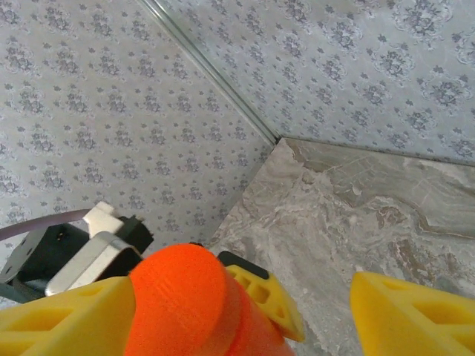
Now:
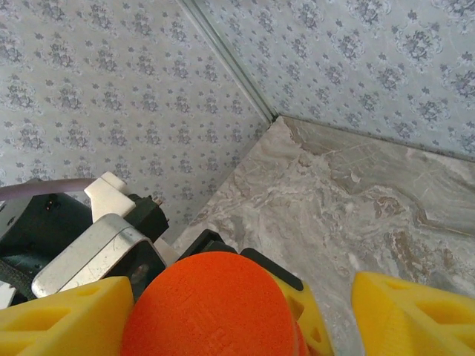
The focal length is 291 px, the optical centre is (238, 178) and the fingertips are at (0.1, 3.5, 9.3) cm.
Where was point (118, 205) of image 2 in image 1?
[110, 226]
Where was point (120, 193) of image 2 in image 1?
[111, 217]
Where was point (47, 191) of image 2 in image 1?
[58, 222]
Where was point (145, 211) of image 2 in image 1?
[131, 227]
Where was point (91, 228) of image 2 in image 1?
[87, 243]
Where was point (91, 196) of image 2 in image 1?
[89, 222]
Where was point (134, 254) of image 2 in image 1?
[122, 259]
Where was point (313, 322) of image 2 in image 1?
[277, 302]
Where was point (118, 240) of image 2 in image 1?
[108, 249]
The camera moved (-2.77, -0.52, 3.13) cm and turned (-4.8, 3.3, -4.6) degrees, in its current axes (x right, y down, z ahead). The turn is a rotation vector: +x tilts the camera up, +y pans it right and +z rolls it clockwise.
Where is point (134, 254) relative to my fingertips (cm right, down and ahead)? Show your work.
Same point in image 1: (122, 259)
Lens distortion: small
With the camera's turn undone = (122, 259) rotated by (4.8, -3.3, 4.6) degrees = (99, 225)
Disparity in x = 99 - 134 = -35 px
Pixels from centre = 99 - 238 = -139 px
Depth = (focal length × move right - pixels from centre × move ahead) / disparity = (291 × (-2.77) - (-139) × 3.13) / (-35) = (-806.07 - (-435.07)) / (-35) = -371 / (-35) = 10.6 cm
Right of the camera = (x - centre x) × depth / focal length = (134 - 238) × 10.6 / 291 = -3.8 cm
Down from the camera = (y - centre y) × depth / focal length = (254 - 178) × 10.6 / 291 = 2.8 cm
Offset = (right, down, depth) - fingertips = (-3.8, 2.8, 10.6) - (0.1, 3.5, 9.3) = (-3.9, -0.7, 1.3) cm
Between the fingers? maybe
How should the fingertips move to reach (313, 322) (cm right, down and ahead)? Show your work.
Same point in image 1: (277, 302)
Lens distortion: small
With the camera's turn undone = (277, 302) rotated by (4.8, -3.3, 4.6) degrees = (250, 276)
Disparity in x = 250 - 313 = -63 px
Pixels from centre = 250 - 238 = 12 px
Depth = (focal length × move right - pixels from centre × move ahead) / disparity = (291 × (-2.77) - 12 × 3.13) / (-63) = (-806.07 - 37.56) / (-63) = -843.63 / (-63) = 13.4 cm
Right of the camera = (x - centre x) × depth / focal length = (313 - 238) × 13.4 / 291 = 3.5 cm
Down from the camera = (y - centre y) × depth / focal length = (322 - 178) × 13.4 / 291 = 6.6 cm
Offset = (right, down, depth) - fingertips = (3.5, 6.6, 13.4) - (0.1, 3.5, 9.3) = (3.4, 3.1, 4.1) cm
Between the fingers? no
